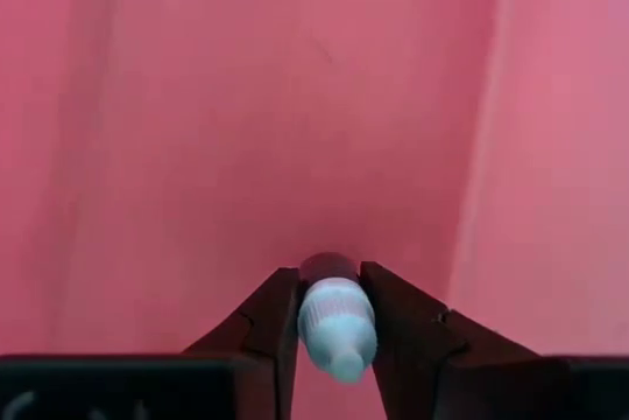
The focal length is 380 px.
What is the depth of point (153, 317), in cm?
11.5
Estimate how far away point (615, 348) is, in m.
0.127
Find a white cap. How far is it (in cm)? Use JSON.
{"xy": [336, 313], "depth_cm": 7.6}
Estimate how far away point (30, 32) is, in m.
0.095
